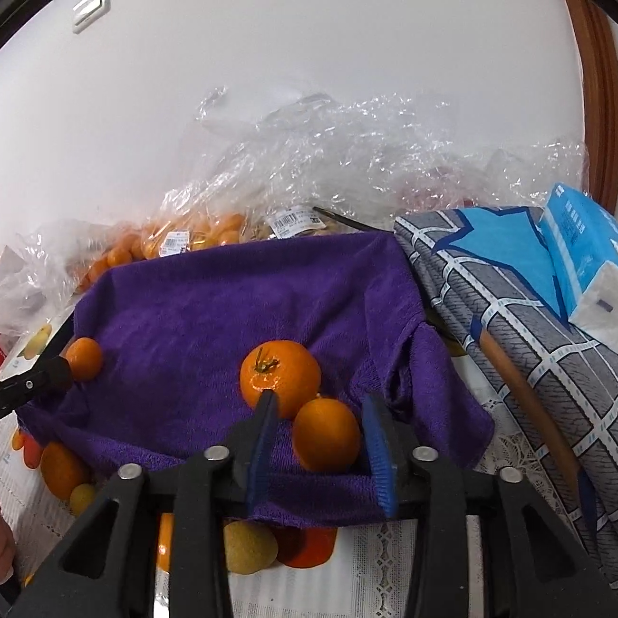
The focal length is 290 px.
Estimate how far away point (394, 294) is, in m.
0.186
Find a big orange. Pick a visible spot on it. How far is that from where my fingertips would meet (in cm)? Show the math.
Where the fingertips would meet: pixel (323, 404), depth ≈ 12.9 cm
Big orange: pixel (284, 368), depth ≈ 13.8 cm
Ahead = object depth - fingertip depth = 13.8 - 12.9 = 0.9 cm
Right of the fingertips ≈ -1.8 cm
Down from the fingertips ≈ -1.5 cm
Straight-line distance = sqrt(ahead^2 + right^2 + down^2) = sqrt(0.9^2 + (-1.8)^2 + (-1.5)^2) = 2.5 cm
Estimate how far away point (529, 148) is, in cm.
29.2
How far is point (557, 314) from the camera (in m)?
0.150
